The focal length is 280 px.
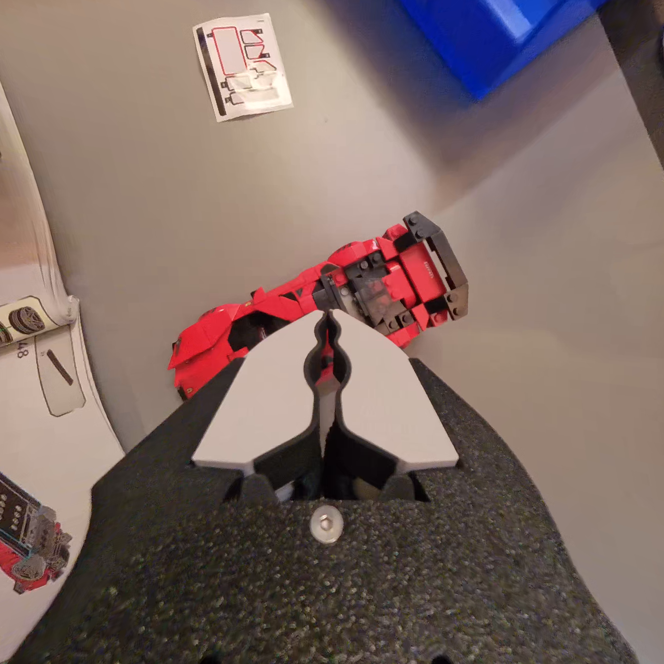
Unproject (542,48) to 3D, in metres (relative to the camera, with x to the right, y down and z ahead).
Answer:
(0.136, -0.184, 0.181)

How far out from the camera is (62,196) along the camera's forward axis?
177 millimetres

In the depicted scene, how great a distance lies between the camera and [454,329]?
0.650ft

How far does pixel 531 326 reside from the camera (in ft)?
0.67

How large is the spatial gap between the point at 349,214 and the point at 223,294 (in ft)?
0.33

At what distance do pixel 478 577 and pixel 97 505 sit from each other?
210 millimetres

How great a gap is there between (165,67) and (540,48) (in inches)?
9.49

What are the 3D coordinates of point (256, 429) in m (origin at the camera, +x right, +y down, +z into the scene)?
(-0.019, 0.025, 0.071)

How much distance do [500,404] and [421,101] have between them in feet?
0.73

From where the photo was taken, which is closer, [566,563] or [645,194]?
[566,563]

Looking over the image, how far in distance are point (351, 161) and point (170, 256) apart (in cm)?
13.9

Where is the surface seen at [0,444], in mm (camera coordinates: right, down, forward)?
(-191, 65, 161)

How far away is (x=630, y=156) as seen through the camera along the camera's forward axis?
21.1 centimetres

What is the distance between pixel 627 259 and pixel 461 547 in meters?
0.27

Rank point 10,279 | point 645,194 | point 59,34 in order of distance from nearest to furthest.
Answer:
point 10,279 → point 59,34 → point 645,194

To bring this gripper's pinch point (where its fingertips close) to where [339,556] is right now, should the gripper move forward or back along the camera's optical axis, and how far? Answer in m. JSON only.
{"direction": "back", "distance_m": 0.098}

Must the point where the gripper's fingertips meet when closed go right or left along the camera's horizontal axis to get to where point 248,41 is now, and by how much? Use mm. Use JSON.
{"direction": "left", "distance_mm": 54}

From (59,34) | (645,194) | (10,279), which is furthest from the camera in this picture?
(645,194)

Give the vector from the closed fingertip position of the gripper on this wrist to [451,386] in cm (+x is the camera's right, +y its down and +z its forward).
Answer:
(8.6, 4.7, 5.3)

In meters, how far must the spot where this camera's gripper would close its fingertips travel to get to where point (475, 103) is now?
0.20

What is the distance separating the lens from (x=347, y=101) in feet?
0.64

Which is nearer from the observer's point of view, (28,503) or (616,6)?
(28,503)

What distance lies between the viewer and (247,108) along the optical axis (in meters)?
0.19

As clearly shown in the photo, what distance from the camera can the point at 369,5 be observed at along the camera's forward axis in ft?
0.64

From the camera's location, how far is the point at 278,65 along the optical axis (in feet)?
0.62

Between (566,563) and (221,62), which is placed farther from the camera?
(221,62)

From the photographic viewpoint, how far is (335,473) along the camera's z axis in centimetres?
18.8
